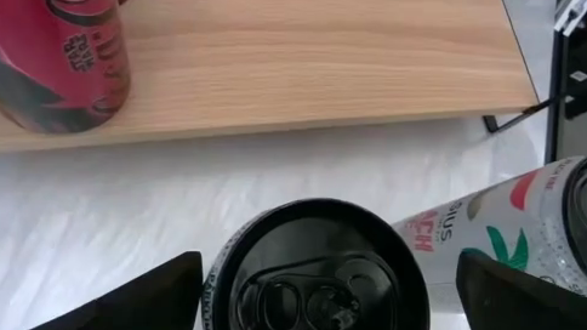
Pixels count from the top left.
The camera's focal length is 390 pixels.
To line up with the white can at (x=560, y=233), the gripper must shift right.
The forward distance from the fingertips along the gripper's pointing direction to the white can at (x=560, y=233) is 1.4 cm.
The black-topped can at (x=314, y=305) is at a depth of 9.2 cm.
